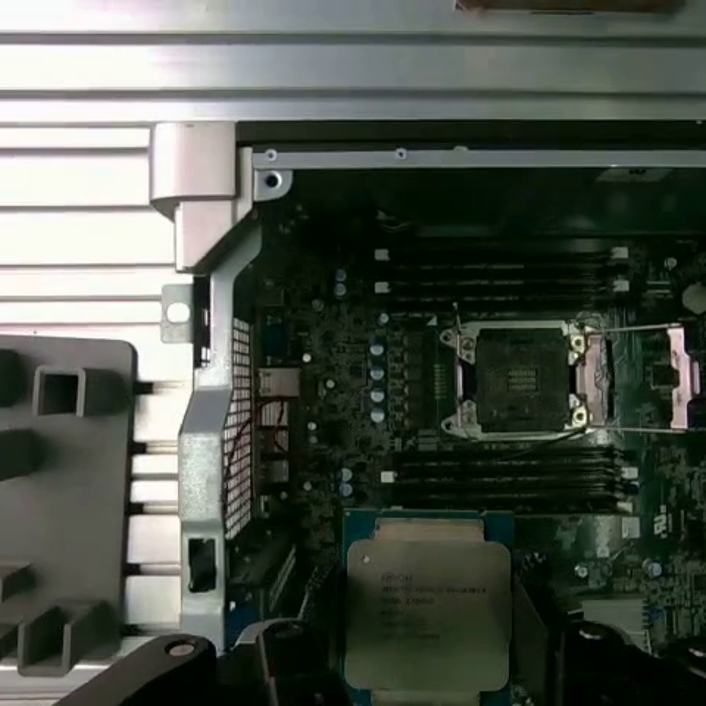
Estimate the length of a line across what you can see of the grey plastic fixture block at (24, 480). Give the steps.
Physical size ≈ 20.3 cm
Edges: (16, 659), (31, 337)
Apparent size = √((31 − 16)² + (659 − 337)²) = 322 px
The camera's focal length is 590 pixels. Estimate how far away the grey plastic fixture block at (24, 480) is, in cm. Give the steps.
Distance = focal length × physical size / apparent size = 590 × 20.3 / 322 = 37.2 cm
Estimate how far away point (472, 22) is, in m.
0.399
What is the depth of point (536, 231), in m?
0.367
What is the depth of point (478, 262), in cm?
37.3
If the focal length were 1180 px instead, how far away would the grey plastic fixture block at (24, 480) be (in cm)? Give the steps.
Distance = focal length × physical size / apparent size = 1180 × 20.3 / 322 = 74.4 cm
